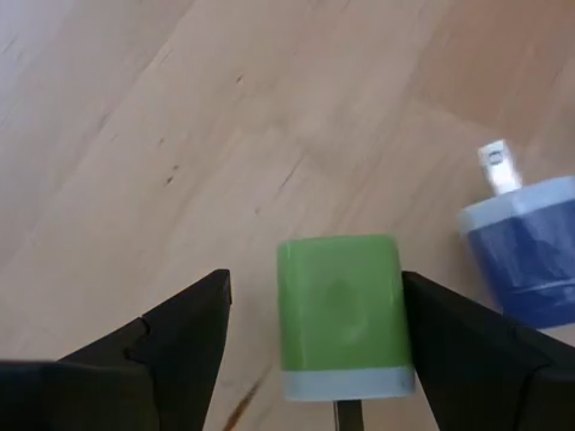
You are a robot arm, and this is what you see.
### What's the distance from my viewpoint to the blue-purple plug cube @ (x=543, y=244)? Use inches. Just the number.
3.9

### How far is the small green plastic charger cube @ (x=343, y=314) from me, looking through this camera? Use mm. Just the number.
90

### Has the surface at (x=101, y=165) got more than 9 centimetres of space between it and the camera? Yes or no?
yes

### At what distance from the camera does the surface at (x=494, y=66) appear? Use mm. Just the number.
146

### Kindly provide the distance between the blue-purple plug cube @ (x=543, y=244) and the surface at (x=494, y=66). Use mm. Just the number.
80

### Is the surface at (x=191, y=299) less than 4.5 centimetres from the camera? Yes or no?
no

